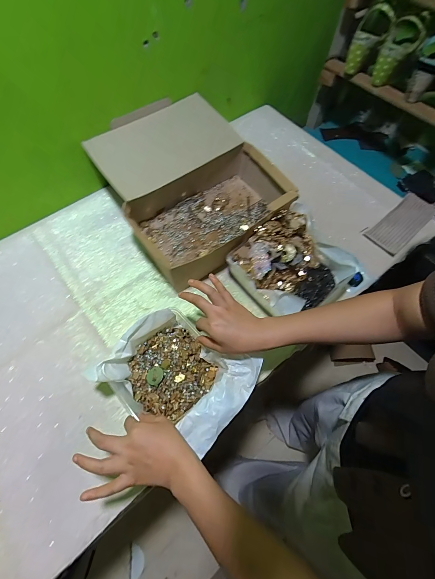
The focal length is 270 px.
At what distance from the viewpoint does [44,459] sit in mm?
464

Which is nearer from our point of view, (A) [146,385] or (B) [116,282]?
(A) [146,385]

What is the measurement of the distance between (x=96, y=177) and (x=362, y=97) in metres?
0.93

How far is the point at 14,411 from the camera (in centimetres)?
48.5

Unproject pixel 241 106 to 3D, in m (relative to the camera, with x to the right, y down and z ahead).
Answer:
(0.105, -0.818, 1.175)

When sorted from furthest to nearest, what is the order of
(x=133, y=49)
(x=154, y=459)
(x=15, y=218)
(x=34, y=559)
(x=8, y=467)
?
(x=133, y=49) > (x=15, y=218) > (x=8, y=467) > (x=34, y=559) > (x=154, y=459)

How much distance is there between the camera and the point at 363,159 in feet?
2.98

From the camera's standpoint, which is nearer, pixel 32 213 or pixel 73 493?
pixel 73 493

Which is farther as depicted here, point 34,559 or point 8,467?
point 8,467

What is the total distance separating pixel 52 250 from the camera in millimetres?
609

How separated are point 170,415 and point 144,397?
0.172 ft

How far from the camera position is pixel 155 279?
1.938 feet

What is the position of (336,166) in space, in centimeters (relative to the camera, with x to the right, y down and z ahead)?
(31.4, -32.8, 71.5)

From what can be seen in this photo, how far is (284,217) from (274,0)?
50.5 centimetres

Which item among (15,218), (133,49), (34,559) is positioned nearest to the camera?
(34,559)

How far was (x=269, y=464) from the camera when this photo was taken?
2.704ft

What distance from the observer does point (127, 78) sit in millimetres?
974

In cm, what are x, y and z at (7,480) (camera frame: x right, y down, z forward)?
(-33.3, 30.0, 44.7)

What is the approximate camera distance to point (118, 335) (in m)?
0.55

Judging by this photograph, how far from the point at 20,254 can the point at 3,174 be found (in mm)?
167

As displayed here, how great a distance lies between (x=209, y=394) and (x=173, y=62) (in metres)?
1.07

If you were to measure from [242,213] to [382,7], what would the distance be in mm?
576

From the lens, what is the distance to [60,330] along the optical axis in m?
0.54
